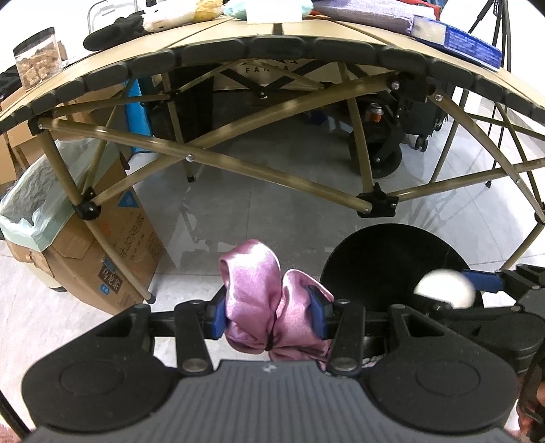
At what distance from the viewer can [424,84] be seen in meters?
0.16

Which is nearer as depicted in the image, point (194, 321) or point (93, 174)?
point (194, 321)

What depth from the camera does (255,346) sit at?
123mm

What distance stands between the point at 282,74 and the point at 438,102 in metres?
0.57

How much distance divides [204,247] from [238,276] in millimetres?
536

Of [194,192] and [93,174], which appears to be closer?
[93,174]

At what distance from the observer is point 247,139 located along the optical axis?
95.4 cm

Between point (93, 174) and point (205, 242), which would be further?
point (205, 242)

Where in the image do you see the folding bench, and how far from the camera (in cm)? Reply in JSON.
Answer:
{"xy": [273, 51], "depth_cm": 9.5}

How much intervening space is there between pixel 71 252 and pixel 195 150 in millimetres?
276

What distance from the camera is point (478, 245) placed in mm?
599

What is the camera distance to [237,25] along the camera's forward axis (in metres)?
0.15

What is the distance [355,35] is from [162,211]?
0.72 meters

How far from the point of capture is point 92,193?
31.4 centimetres

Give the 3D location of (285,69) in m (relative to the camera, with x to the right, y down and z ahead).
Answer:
(0.041, -0.444, 0.611)

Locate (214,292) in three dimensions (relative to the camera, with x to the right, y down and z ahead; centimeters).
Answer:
(-12.9, 14.6, 55.2)

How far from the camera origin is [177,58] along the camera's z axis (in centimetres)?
9.7

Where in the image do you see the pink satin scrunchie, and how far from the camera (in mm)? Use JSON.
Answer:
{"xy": [269, 300], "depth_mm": 127}

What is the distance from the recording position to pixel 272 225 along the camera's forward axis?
0.67 m
